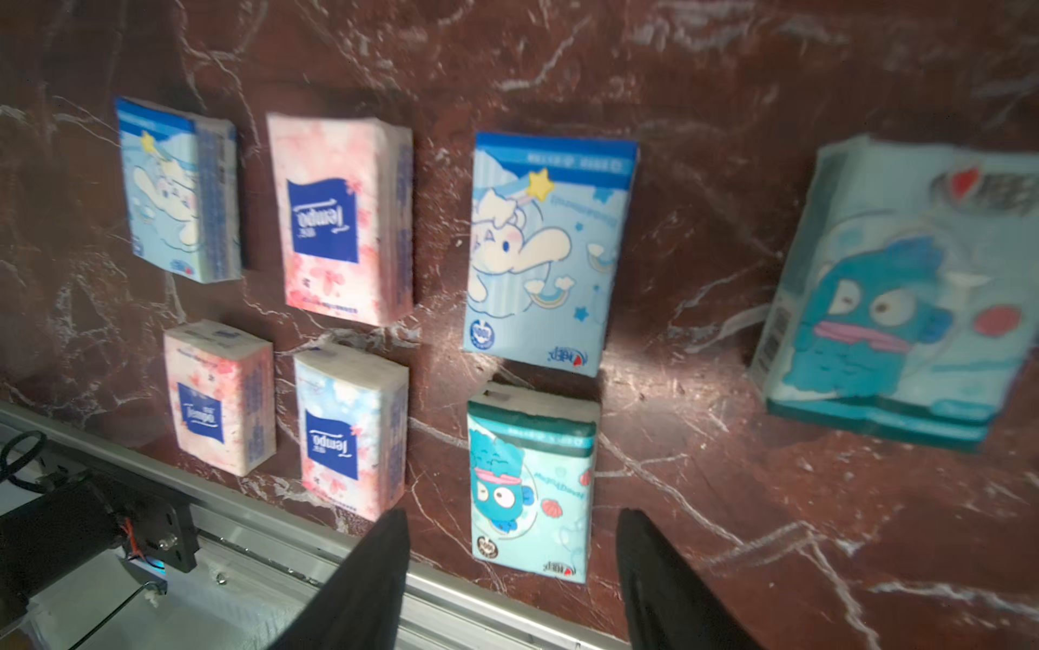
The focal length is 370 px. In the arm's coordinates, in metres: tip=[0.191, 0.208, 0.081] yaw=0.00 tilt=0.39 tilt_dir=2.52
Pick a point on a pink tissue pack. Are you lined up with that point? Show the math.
Pink tissue pack: at (344, 163)
Spot straight below the gripper: (553, 430)
Gap right in the image ~ -0.080 m
Gap up in the image ~ 0.092 m
Image right, in the arm's axes = (cos(yaw), sin(yaw)) = (cos(0.00), sin(0.00)) = (1.000, 0.000)
Image up, in the arm's axes = (-sin(yaw), cos(yaw)) = (0.000, 1.000)
Move = gap right * image right + gap up * image up = -0.080 * (1.000, 0.000) + 0.092 * (0.000, 1.000) = (-0.080, 0.092) m
Target = tip + move = (0.191, 0.208) + (-0.080, 0.092) = (0.111, 0.300) m
Length of the move = sqrt((-0.080)**2 + 0.092**2) = 0.122 m
Lined up (within 0.02 m)? 0.122 >= 0.02, so no
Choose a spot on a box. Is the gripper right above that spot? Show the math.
Box: at (178, 147)
Spot straight below the gripper: (553, 430)
Gap right in the image ~ -0.173 m
Gap up in the image ~ 0.103 m
Image right, in the arm's axes = (cos(yaw), sin(yaw)) = (cos(0.00), sin(0.00)) = (1.000, 0.000)
Image up, in the arm's axes = (-sin(yaw), cos(yaw)) = (0.000, 1.000)
Move = gap right * image right + gap up * image up = -0.173 * (1.000, 0.000) + 0.103 * (0.000, 1.000) = (-0.173, 0.103) m
Target = tip + move = (0.191, 0.208) + (-0.173, 0.103) = (0.018, 0.311) m
Length of the move = sqrt((-0.173)**2 + 0.103**2) = 0.201 m
Lined up (within 0.02 m)? 0.201 >= 0.02, so no
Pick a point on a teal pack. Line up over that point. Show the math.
Teal pack: at (903, 317)
Spot straight below the gripper: (553, 430)
Gap right in the image ~ 0.091 m
Gap up in the image ~ 0.051 m
Image right, in the arm's axes = (cos(yaw), sin(yaw)) = (cos(0.00), sin(0.00)) = (1.000, 0.000)
Image up, in the arm's axes = (-sin(yaw), cos(yaw)) = (0.000, 1.000)
Move = gap right * image right + gap up * image up = 0.091 * (1.000, 0.000) + 0.051 * (0.000, 1.000) = (0.091, 0.051) m
Target = tip + move = (0.191, 0.208) + (0.091, 0.051) = (0.282, 0.259) m
Length of the move = sqrt(0.091**2 + 0.051**2) = 0.104 m
Lined up to begin with (within 0.02 m)? 0.104 >= 0.02, so no
